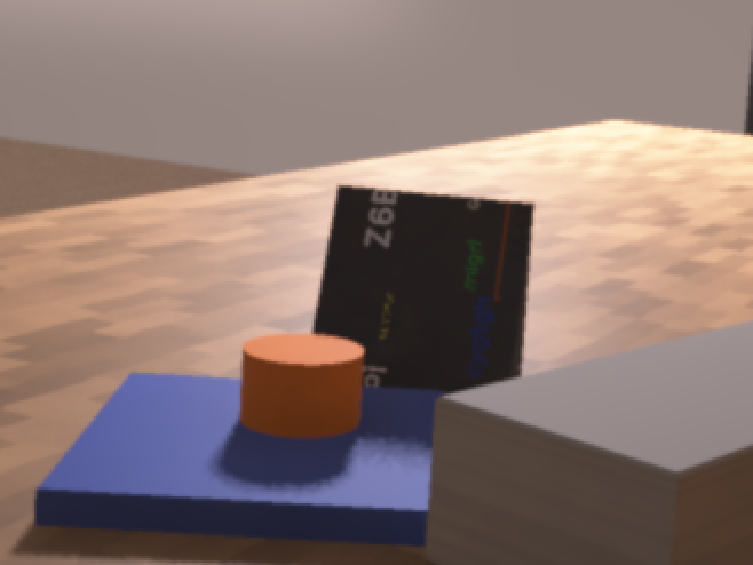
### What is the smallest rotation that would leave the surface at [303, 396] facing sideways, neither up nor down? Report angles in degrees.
0°

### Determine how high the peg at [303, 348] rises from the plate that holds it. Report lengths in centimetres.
1.9 cm

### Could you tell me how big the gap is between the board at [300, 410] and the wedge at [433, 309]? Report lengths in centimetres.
0.8 cm

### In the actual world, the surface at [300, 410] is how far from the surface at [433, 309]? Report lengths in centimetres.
8.0 cm

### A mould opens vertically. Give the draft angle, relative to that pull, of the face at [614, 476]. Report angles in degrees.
0°

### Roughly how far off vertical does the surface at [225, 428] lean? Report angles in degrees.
90°

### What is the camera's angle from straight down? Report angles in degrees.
78°

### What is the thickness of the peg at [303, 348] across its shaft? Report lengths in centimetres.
3.1 cm

